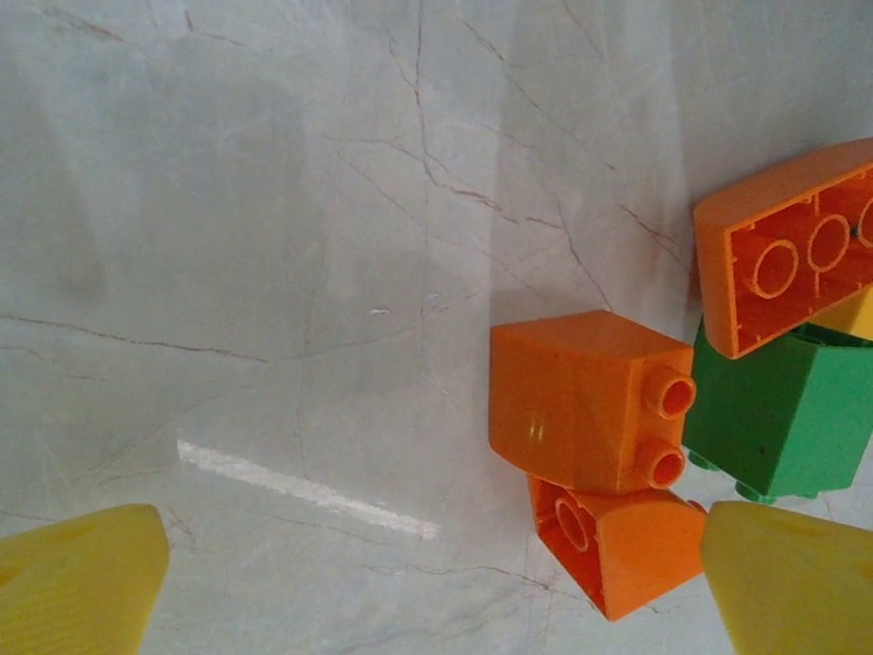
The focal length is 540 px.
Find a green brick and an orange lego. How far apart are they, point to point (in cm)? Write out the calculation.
Green brick: at (780, 416), depth ≈ 12.3 cm
Orange lego: at (592, 389), depth ≈ 10.7 cm
Offset across the image ≈ 5.0 cm
Depth offset = 12.3 − 10.7 = 1.6 cm
Straight-line distance = √(offset across the image² + depth offset²) = √(5.0² + 1.6²) = 5.2 cm
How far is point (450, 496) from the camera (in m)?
0.133
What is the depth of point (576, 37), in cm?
10.9
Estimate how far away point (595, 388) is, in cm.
10.6
